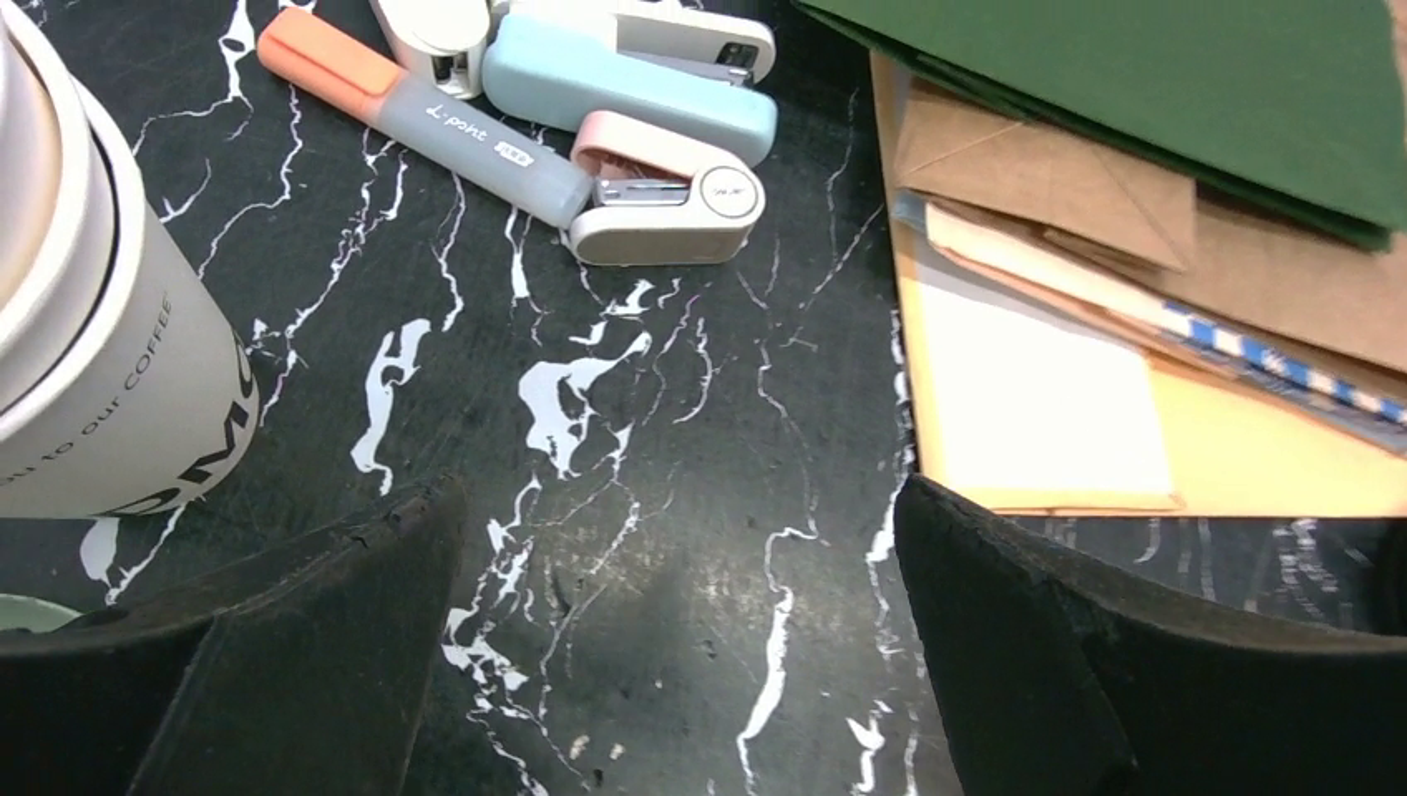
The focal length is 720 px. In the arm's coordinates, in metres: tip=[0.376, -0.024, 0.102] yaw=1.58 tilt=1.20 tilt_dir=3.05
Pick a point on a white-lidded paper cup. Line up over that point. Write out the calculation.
White-lidded paper cup: pixel (125, 435)
Where the gripper would land: (616, 541)
Gap right in the image ~ -0.109 m
Gap up in the image ~ 0.008 m
Image right, in the arm's axes = (cos(yaw), sin(yaw)) = (cos(1.58), sin(1.58)) = (-0.009, 1.000)
Image up, in the arm's axes = (-sin(yaw), cos(yaw)) = (-1.000, -0.009)
Move = gap right * image right + gap up * image up = -0.109 * (-0.009, 1.000) + 0.008 * (-1.000, -0.009) = (-0.007, -0.109) m
Target = tip + move = (0.376, -0.024) + (-0.007, -0.109) = (0.369, -0.133) m
Distance to move = sqrt((-0.007)**2 + (-0.109)**2) = 0.109 m
Lined up to begin with (within 0.02 m)? 0.109 >= 0.02, so no
